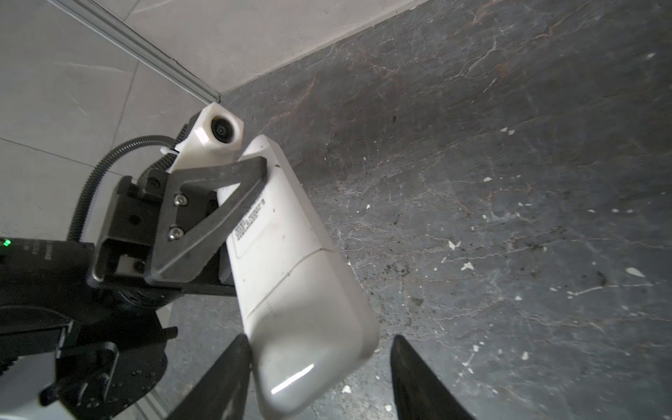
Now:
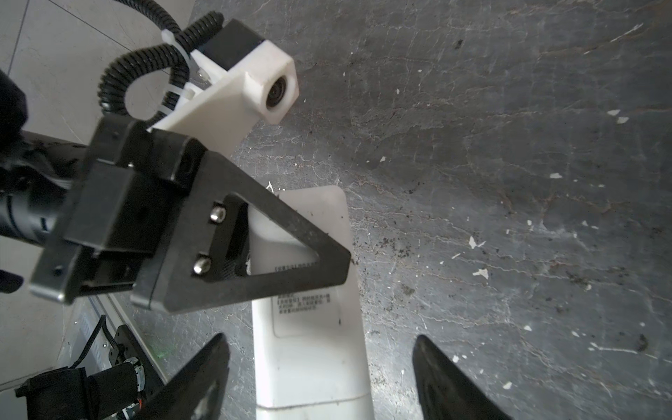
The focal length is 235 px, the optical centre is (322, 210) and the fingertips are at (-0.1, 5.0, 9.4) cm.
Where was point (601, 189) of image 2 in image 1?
[519, 178]
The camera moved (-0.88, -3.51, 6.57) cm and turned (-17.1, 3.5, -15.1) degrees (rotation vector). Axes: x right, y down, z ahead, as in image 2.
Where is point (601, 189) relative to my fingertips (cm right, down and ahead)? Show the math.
In image 1: (519, 178)
Lens distortion: small
Without the rotation = (519, 178) rotated by (17.1, -3.5, 15.1) degrees = (516, 159)
Shift in x = 516 - 601 = -85 px
Pixels from centre = 516 - 322 = 194 px
Depth = (focal length × move right - pixels from centre × move ahead) / shift = (235 × (-0.88) - 194 × 6.57) / (-85) = (-206.8 - 1274.58) / (-85) = -1481.38 / (-85) = 17.4 cm
Right of the camera = (x - centre x) × depth / focal length = (601 - 322) × 17.4 / 235 = 20.7 cm
Down from the camera = (y - centre y) × depth / focal length = (189 - 210) × 17.4 / 235 = -1.6 cm
From the fingertips = (right, down, depth) - fingertips = (20.7, -1.6, 17.4) - (-0.1, 5.0, 9.4) = (20.8, -6.6, 8.0) cm
Would closing now pinch that exact spot? no
